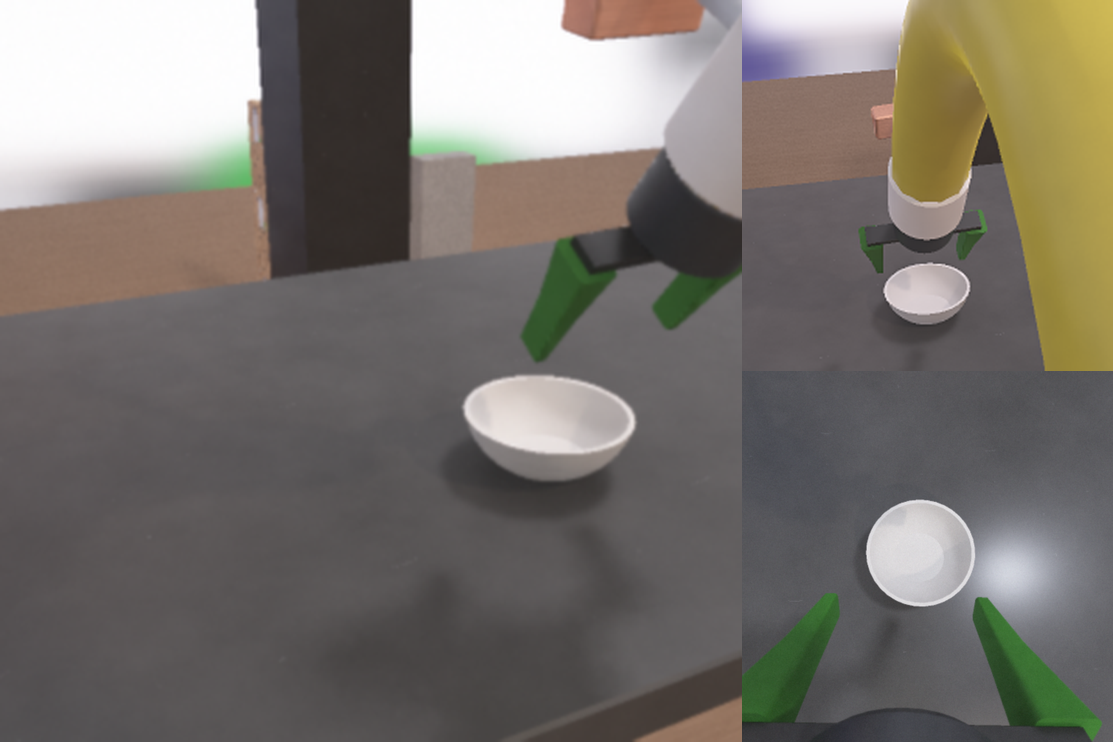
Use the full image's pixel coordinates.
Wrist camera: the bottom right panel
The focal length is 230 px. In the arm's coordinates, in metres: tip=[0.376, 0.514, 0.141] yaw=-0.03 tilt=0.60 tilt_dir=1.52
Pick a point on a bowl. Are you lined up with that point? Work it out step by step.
Bowl: at (920, 552)
Spot straight below the gripper: (906, 604)
Gap right in the image ≈ 0.014 m
Gap up in the image ≈ 0.052 m
Image right, in the arm's axes = (cos(yaw), sin(yaw)) = (cos(-0.03), sin(-0.03)) = (1.000, -0.030)
Image up, in the arm's axes = (-sin(yaw), cos(yaw)) = (0.030, 1.000)
Move = gap right × image right + gap up × image up = 0.014 × (1.000, -0.030) + 0.052 × (0.030, 1.000) = (0.016, 0.052) m
New position = tip + move = (0.376, 0.514) + (0.016, 0.052) = (0.392, 0.566) m
Distance to move = √(0.016² + 0.052²) = 0.054 m
Lined up (within 0.02 m)? 0.054 ≥ 0.02, so no
